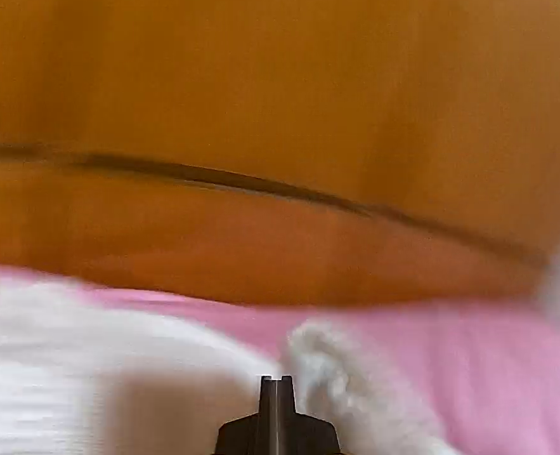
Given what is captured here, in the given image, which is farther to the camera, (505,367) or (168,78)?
(505,367)

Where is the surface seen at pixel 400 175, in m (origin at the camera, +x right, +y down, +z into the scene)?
(0.138, -0.063, 0.432)

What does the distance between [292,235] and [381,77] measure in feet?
0.64

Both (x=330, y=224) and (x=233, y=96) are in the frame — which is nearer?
(x=233, y=96)

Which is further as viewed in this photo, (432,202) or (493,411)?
(432,202)

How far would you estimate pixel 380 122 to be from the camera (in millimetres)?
386

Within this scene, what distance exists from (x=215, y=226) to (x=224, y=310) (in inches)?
3.38

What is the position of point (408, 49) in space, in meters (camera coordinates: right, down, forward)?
(0.127, -0.184, 0.350)

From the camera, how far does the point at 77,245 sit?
33.5 centimetres

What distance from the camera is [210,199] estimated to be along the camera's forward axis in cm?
36.9

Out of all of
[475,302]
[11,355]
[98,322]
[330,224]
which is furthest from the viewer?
[475,302]

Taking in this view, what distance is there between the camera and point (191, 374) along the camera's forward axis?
10.73 inches

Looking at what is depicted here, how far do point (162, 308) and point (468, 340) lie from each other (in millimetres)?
411

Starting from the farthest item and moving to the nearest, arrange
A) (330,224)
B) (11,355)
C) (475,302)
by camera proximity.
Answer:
(475,302) → (330,224) → (11,355)

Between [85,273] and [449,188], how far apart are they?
1.434 feet

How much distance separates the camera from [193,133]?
0.33 m

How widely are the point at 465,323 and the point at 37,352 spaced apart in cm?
55.4

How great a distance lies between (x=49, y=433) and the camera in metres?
0.18

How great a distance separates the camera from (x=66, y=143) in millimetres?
290

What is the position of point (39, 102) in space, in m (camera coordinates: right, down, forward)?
(-0.193, -0.110, 0.263)

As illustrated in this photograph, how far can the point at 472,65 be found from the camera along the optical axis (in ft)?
1.24

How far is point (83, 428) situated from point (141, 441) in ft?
0.13

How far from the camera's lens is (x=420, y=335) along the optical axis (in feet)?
1.52
